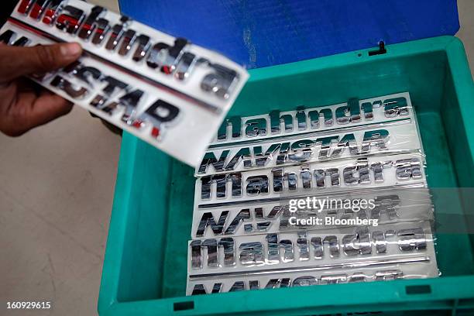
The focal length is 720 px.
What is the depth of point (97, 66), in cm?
67.5
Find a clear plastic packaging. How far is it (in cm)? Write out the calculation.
Location: (313, 252)
Opposite edges: (190, 259), (431, 243)
Size in pixels = sqrt((431 - 190)^2 + (259 - 243)^2) = 242 px
Real size ≈ 25.0 cm
Depth = focal length * real size / size in pixels = 720 * 25.0 / 242 = 74.4 cm
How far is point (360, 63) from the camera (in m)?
0.783
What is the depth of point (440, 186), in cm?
78.3
